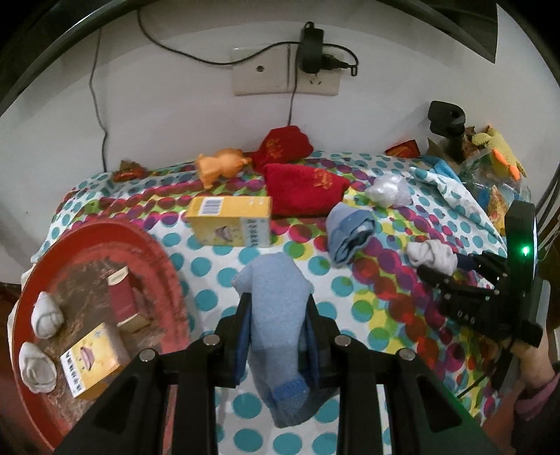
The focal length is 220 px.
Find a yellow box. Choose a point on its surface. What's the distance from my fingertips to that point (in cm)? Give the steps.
Where the fingertips would meet: pixel (275, 297), depth ≈ 13.1 cm
Yellow box: pixel (231, 220), depth ≈ 21.1 cm
Forward = object depth - fingertip depth = 21.1 - 13.1 = 8.0 cm
Right of the fingertips ≈ -4.4 cm
Down from the fingertips ≈ -5.6 cm
Distance = sqrt(forward^2 + right^2 + down^2) = sqrt(8.0^2 + (-4.4)^2 + (-5.6)^2) = 10.7 cm
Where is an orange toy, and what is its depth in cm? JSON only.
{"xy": [221, 164], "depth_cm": 29.2}
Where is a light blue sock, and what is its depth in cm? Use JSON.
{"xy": [275, 308], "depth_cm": 10.3}
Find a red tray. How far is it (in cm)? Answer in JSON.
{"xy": [142, 257], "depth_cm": 23.3}
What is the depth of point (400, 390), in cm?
5.1
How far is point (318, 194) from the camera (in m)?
0.256
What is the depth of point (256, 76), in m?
0.257
